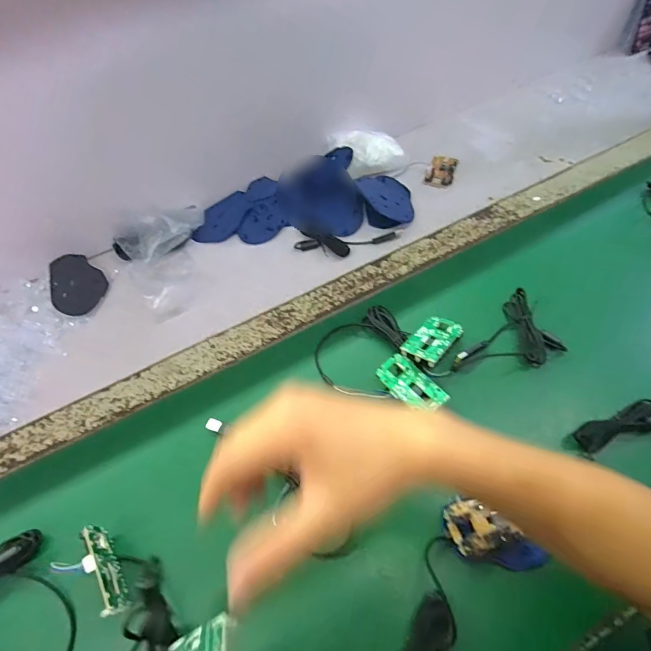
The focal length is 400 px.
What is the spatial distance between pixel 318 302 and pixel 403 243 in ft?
0.531

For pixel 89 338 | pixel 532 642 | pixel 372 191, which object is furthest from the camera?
pixel 372 191

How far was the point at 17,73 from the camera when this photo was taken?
1.687 feet

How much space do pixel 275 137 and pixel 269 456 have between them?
68.4 centimetres

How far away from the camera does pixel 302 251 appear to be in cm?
61.0

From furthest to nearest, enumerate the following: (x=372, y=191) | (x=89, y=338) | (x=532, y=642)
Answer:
(x=372, y=191) → (x=89, y=338) → (x=532, y=642)

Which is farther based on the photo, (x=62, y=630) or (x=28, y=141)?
(x=28, y=141)

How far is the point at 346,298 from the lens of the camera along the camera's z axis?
1.810 ft

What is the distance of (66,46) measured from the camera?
52.7 centimetres

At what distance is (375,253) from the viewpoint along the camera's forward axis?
1.936ft

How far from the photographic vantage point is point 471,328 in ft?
1.697

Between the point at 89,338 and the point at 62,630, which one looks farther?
the point at 89,338

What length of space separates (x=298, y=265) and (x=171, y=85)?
361 millimetres

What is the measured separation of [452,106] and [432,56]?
9.9cm

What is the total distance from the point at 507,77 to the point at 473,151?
0.217 m

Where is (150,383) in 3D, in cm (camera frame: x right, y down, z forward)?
(-22.0, 7.3, 50.3)

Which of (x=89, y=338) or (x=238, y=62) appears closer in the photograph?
(x=89, y=338)

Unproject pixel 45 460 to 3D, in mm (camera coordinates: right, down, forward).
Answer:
(-325, 157, 464)

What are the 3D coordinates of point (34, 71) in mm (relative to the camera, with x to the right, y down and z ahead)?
(-384, -335, 527)

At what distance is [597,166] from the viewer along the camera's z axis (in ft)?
2.191

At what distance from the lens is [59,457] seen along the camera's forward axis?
1.522ft

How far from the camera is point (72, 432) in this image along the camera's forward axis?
47.7cm

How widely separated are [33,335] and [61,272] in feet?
0.350
